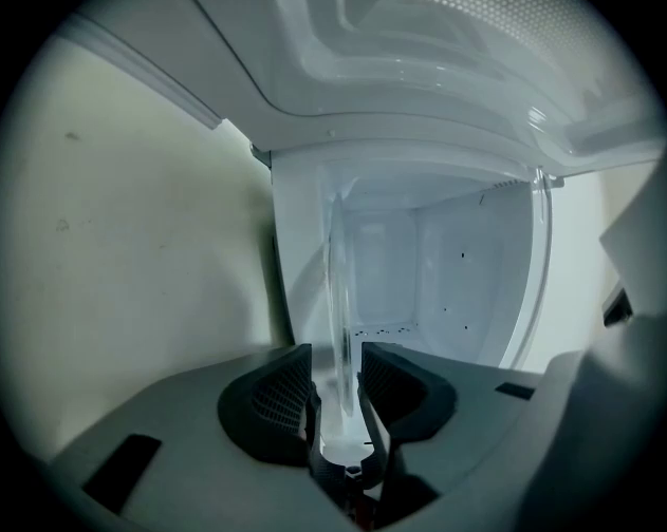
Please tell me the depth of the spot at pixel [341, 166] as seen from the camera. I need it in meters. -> approx. 0.097 meters
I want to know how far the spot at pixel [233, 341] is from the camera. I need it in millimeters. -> approx. 79 millimeters
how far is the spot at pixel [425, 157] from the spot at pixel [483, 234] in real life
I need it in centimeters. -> approx. 17.4 centimeters
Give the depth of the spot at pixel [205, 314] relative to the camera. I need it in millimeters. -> approx. 64 millimeters
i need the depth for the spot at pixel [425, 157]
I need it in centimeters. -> approx. 8.3 centimeters
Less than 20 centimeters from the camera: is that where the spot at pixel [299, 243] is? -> yes
